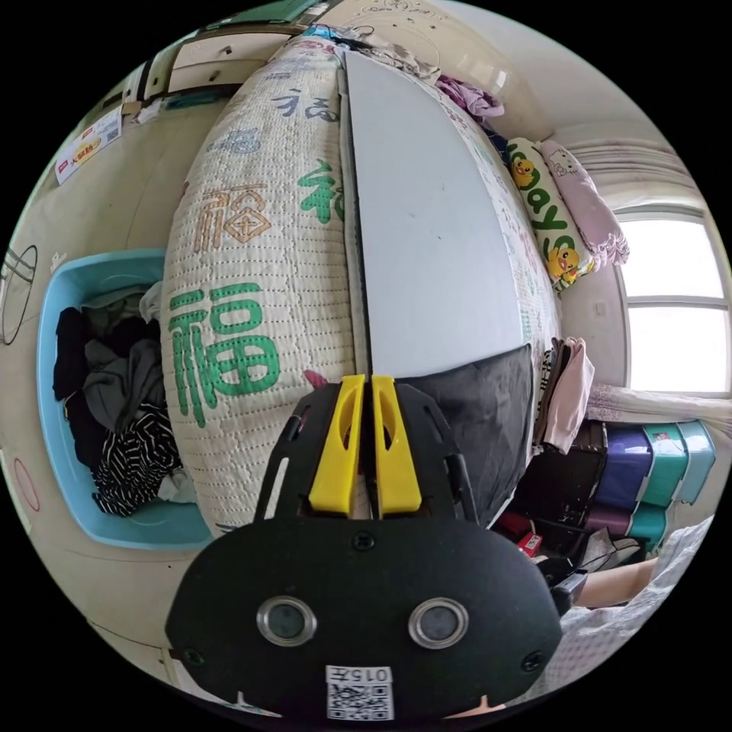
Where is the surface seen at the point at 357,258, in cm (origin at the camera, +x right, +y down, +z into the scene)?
(-1.2, -11.1, 18.8)

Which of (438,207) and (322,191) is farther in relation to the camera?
(438,207)

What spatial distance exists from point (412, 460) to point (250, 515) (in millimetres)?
161

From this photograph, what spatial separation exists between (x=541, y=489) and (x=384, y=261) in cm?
150.1

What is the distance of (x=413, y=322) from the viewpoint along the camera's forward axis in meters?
0.22

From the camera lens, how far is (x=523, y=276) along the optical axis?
0.52m

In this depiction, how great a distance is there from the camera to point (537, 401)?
1.980 feet

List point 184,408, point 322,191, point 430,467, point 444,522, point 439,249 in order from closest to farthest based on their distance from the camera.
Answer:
point 444,522
point 430,467
point 184,408
point 322,191
point 439,249

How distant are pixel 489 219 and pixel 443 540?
1.921 ft

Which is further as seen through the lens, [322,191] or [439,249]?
[439,249]

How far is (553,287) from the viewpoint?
3.322ft

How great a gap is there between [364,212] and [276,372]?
0.18 meters

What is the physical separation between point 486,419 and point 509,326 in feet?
0.72

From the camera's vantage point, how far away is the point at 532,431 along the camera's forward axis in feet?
1.87

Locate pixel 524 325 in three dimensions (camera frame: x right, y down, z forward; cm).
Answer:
(43.3, -13.4, 49.5)

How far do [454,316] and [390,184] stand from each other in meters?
0.19

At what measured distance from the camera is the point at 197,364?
5.11 inches

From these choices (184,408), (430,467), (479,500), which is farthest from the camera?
(479,500)

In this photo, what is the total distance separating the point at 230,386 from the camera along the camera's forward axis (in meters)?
0.14

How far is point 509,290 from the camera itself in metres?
0.41

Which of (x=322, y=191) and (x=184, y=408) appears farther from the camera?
(x=322, y=191)

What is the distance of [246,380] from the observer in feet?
0.48

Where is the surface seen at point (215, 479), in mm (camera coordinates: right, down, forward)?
(-125, 85, 133)
